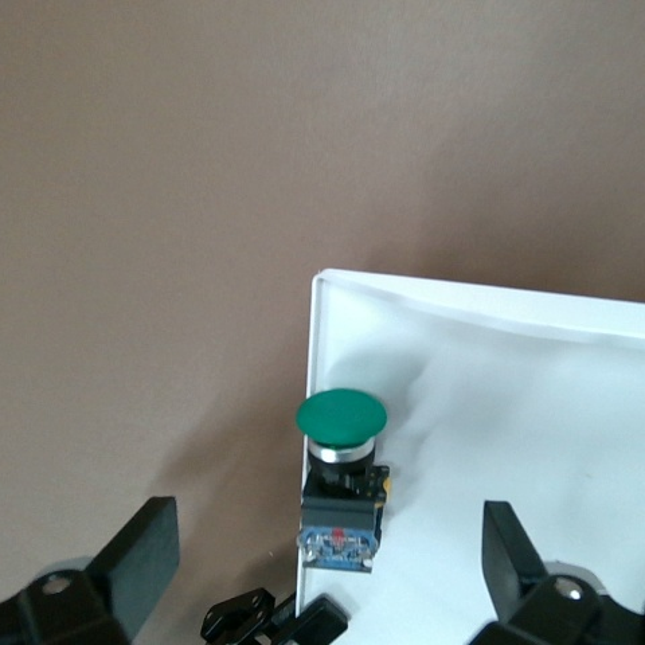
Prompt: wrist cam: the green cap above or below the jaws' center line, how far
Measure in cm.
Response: 0.6 cm up

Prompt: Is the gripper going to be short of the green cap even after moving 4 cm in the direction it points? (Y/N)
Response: Y

